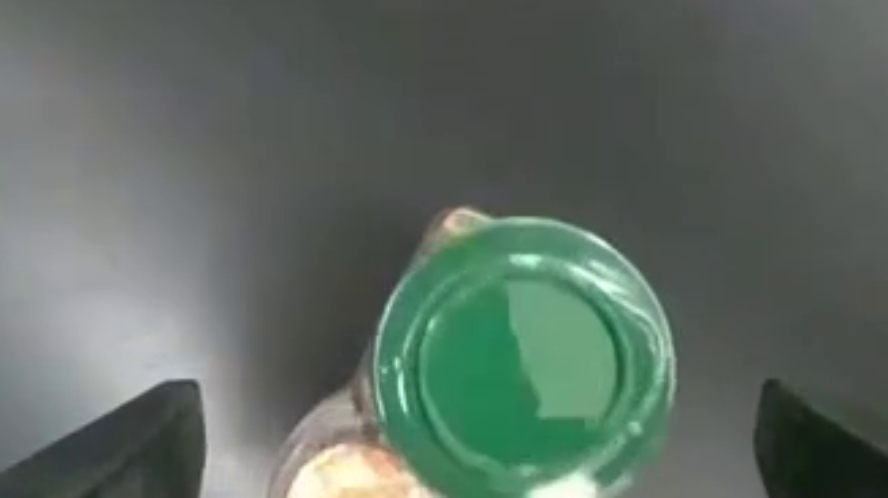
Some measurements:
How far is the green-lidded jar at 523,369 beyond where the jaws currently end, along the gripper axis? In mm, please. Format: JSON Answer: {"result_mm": 18}
